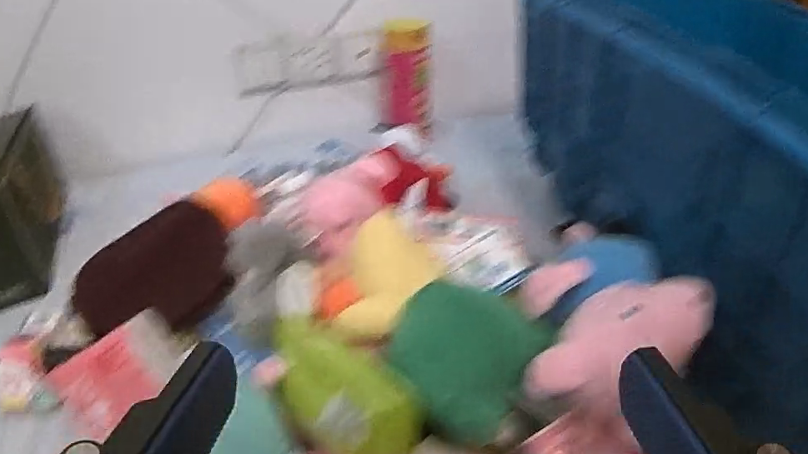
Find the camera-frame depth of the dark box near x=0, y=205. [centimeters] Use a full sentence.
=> From the lens, the dark box near x=0, y=205 is about 46.5 centimeters away.
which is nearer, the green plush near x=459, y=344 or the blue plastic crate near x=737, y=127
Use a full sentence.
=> Between the green plush near x=459, y=344 and the blue plastic crate near x=737, y=127, the one more in the foreground is the blue plastic crate.
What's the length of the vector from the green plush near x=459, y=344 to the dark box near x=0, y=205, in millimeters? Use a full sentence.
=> Between the green plush near x=459, y=344 and the dark box near x=0, y=205, the distance is 558 millimeters.
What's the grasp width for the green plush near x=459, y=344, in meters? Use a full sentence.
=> The width of the green plush near x=459, y=344 is 0.103 meters.
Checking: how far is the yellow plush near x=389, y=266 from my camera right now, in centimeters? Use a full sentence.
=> The yellow plush near x=389, y=266 is at a depth of 39.0 centimeters.
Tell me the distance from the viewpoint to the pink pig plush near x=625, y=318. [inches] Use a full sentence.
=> The distance from the camera to the pink pig plush near x=625, y=318 is 11.8 inches.
